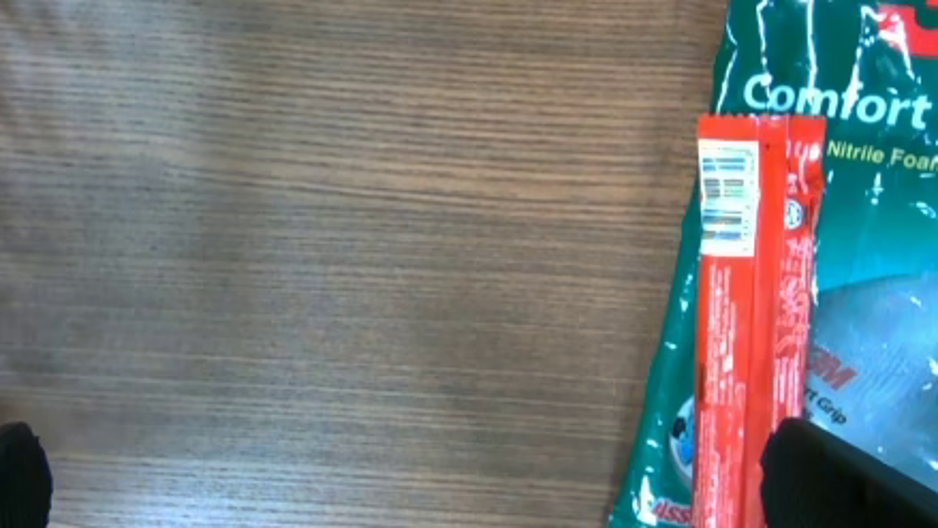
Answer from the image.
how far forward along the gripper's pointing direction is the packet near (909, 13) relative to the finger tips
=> 11.5 centimetres.
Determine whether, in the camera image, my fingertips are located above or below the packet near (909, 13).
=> Below.
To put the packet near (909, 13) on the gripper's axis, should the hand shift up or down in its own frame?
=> Up.
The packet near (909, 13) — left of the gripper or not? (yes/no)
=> No.
